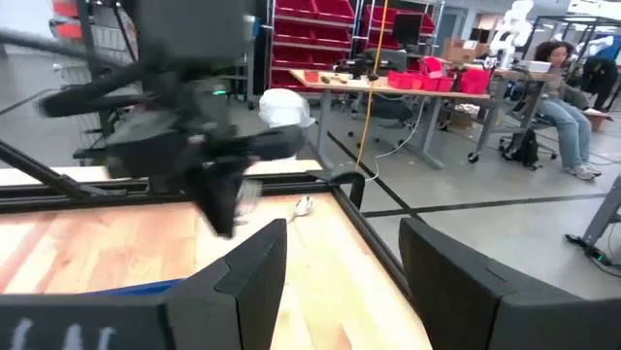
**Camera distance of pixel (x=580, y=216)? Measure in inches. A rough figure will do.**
I'd say 99 inches.

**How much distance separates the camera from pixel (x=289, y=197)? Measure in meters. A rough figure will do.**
Close to 0.69 meters.

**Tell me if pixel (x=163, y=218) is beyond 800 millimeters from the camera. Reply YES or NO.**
NO

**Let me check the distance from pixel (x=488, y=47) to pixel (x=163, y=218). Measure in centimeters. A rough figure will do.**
I get 369 centimeters.

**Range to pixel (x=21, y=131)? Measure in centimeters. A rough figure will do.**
I'd say 281 centimeters.

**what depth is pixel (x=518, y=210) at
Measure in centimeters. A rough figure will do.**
251 centimeters or so.

